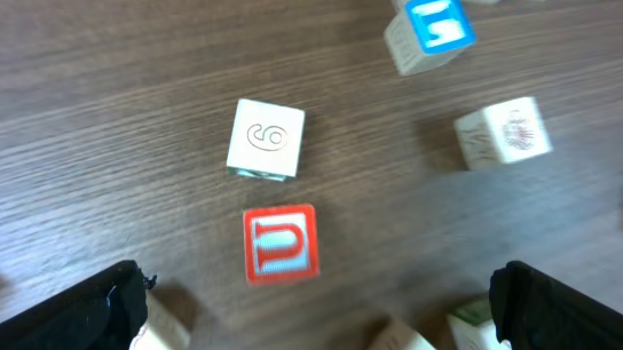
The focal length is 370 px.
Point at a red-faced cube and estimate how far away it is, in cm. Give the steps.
Position in the image: (282, 254)
Edge pixels: (277, 207), (284, 280)
Size in the image = √((284 - 277)² + (280 - 207)²) = 73 px
Actual size ≈ 3.0 cm
Distance from the camera = focal length · actual size / size in the image = 370 · 3.0 / 73 = 15.2 cm
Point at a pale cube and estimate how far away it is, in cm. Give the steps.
Position in the image: (269, 124)
Edge pixels: (232, 135), (298, 146)
Size in the image = √((298 - 232)² + (146 - 135)²) = 67 px
Actual size ≈ 2.9 cm
Distance from the camera = focal length · actual size / size in the image = 370 · 2.9 / 67 = 16.0 cm
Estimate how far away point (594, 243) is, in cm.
22.0
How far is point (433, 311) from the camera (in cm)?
19.3
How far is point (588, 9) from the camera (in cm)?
25.1
